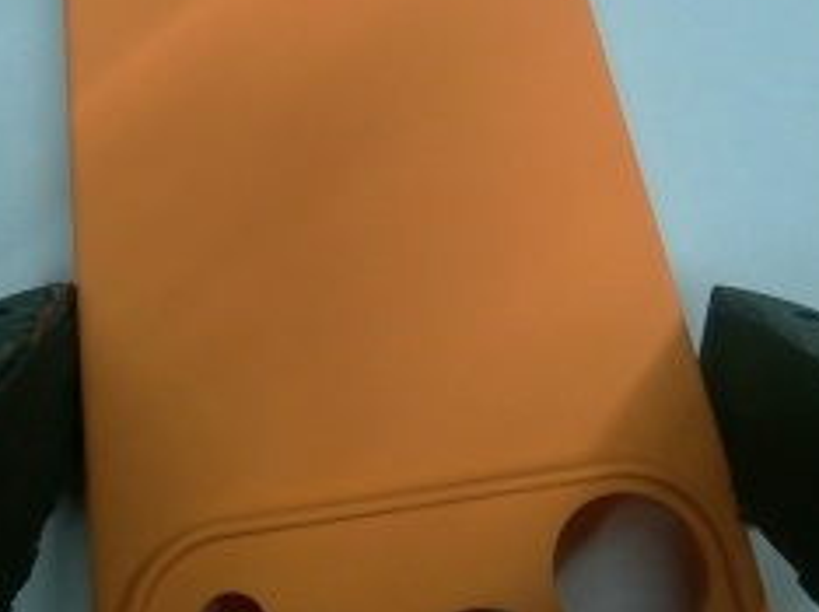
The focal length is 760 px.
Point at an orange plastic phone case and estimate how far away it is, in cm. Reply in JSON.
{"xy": [390, 368], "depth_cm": 8.3}
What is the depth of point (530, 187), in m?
0.09
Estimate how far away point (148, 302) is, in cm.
8.6
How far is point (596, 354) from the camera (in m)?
0.08
